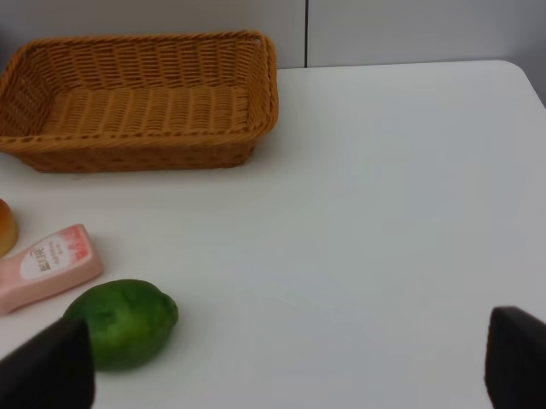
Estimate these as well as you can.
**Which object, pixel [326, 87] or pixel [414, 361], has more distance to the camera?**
Pixel [326, 87]

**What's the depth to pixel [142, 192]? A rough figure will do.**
21 inches

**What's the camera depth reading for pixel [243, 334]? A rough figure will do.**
17 inches

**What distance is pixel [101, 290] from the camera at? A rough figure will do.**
15 inches

